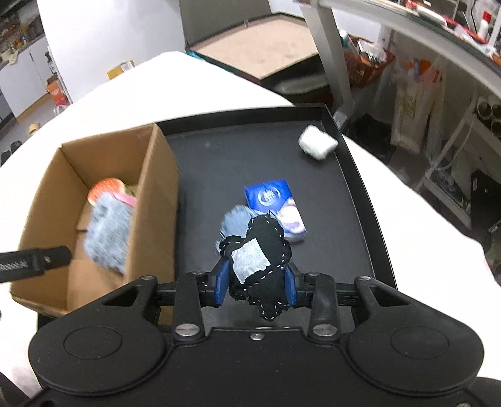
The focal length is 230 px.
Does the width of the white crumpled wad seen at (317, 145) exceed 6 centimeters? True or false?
false
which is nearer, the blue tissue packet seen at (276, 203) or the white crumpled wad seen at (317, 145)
the blue tissue packet
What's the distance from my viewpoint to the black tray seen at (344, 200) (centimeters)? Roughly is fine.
~27 centimeters
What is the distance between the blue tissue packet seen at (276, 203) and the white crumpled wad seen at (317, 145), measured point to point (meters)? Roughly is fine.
~0.10 meters
